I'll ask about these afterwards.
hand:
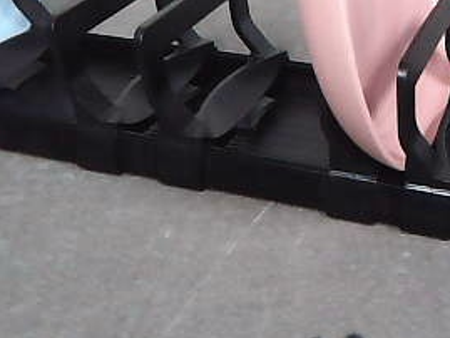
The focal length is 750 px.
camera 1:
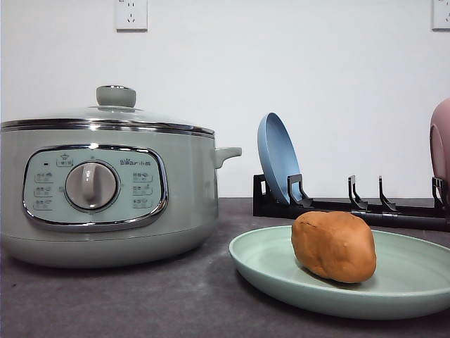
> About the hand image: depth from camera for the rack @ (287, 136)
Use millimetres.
406
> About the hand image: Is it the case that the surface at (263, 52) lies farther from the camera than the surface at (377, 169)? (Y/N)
Y
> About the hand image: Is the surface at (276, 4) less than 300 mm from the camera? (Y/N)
N
